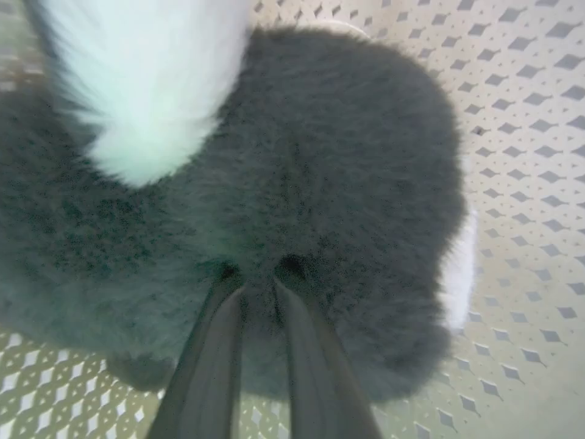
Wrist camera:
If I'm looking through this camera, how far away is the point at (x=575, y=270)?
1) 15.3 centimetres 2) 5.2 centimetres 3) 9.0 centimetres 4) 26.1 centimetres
1
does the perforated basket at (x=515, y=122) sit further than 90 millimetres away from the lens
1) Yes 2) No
1
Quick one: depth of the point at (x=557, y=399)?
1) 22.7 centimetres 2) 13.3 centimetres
2
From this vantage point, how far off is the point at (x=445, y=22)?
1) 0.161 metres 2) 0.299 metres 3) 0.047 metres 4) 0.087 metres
1
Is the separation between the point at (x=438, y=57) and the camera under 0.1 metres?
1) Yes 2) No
2
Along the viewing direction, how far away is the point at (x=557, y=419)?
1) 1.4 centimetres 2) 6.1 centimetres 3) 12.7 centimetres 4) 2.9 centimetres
3
